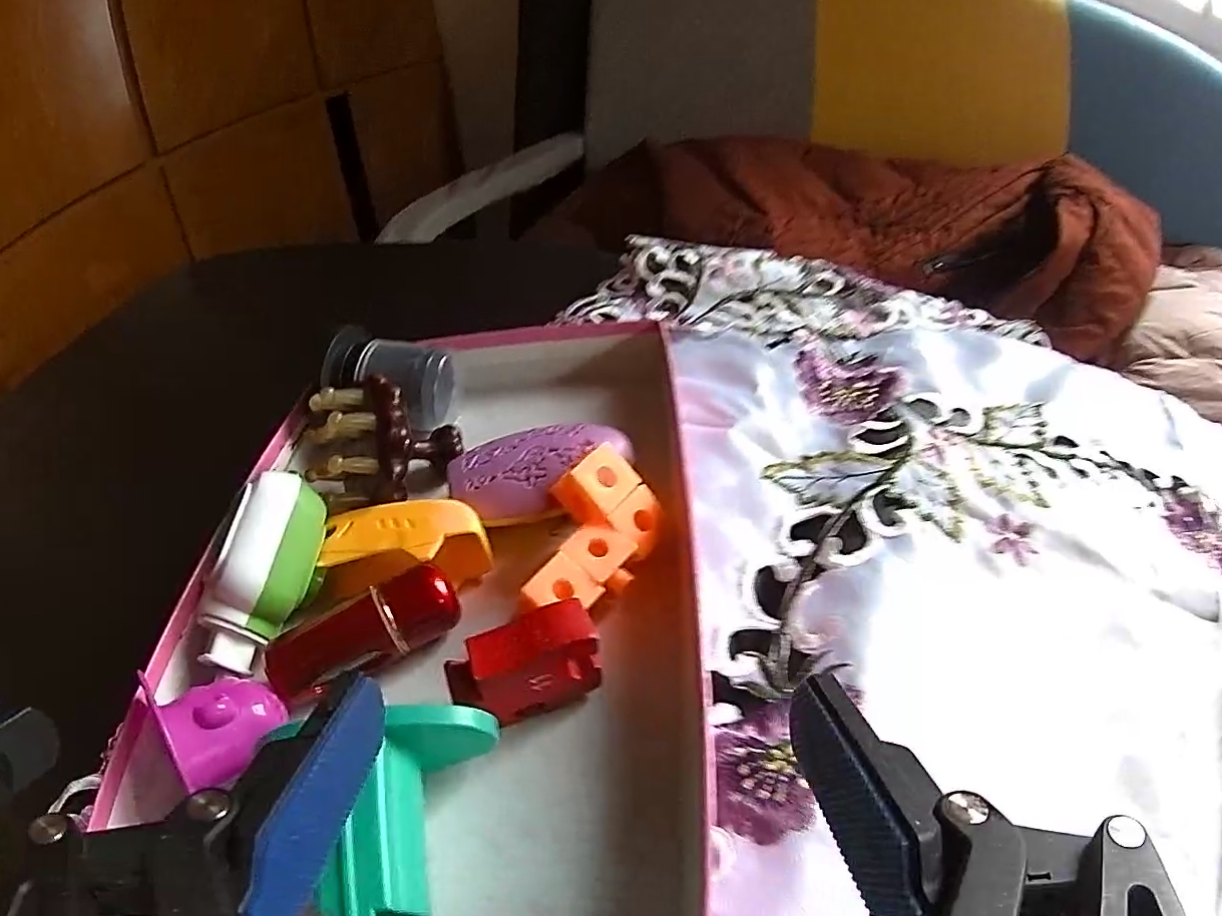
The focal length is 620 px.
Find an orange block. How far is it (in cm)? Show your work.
Pixel: (602, 481)
Edge pixels: (570, 512), (623, 460)
Apparent span = √((623 - 570)² + (512 - 460)²) = 74 px
True span ≈ 2.6 cm
Distance = focal length · true span / apparent span = 620 · 2.6 / 74 = 21.8 cm
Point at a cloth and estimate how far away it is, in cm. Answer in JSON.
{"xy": [1049, 242], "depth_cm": 42.8}
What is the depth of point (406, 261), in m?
0.502
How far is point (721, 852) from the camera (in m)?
0.152
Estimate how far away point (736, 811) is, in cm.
16.0
